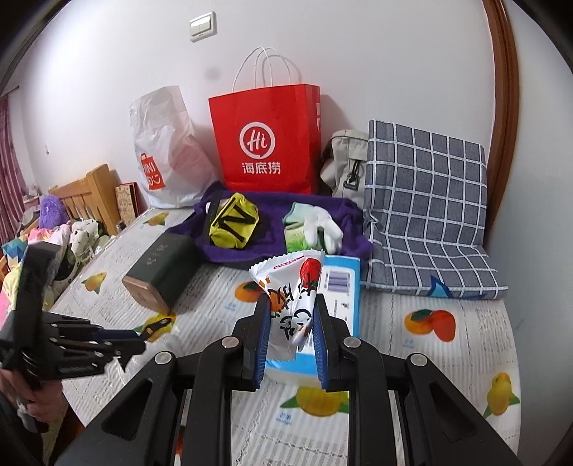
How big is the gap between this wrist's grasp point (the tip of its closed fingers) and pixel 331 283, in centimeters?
12.6

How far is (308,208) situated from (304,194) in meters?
0.039

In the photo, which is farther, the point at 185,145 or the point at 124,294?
the point at 185,145

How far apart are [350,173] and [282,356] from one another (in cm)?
39.2

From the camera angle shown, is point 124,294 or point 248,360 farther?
point 124,294

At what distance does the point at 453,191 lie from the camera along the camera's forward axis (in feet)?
1.078

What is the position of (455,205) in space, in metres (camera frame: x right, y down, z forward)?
(0.312, -0.073, 0.331)

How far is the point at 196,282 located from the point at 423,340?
0.350 m

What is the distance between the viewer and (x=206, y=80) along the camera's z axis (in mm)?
468

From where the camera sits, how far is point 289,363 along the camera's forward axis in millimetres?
178

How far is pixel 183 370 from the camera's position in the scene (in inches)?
2.38

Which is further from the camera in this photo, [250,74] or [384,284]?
[250,74]

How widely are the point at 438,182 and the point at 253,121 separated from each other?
0.390 metres

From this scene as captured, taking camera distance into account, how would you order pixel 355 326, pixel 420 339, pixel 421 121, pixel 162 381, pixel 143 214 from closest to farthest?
pixel 162 381 → pixel 355 326 → pixel 420 339 → pixel 421 121 → pixel 143 214

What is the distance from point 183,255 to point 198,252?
0.039m

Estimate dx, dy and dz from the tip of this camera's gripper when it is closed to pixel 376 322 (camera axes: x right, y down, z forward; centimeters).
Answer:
(11.0, 6.6, 13.2)

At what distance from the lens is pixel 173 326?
0.271 meters

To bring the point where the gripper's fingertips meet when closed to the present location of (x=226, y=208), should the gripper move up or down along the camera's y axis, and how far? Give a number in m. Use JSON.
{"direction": "up", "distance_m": 0.102}

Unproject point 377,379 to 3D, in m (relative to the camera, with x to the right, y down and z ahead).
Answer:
(0.026, 0.040, 0.053)

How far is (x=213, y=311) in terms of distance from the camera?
0.963 feet

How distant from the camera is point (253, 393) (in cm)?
19.9

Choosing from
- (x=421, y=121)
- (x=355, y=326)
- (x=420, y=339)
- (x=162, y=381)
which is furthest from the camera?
(x=421, y=121)

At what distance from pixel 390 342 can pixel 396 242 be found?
18.7 centimetres

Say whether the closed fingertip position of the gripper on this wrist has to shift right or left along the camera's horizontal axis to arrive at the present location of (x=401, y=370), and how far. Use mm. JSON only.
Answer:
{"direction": "right", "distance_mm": 37}

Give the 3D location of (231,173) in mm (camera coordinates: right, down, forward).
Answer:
(-147, -173, 513)

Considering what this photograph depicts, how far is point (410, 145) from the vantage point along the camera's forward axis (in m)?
0.329

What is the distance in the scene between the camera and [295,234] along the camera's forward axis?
14.37 inches
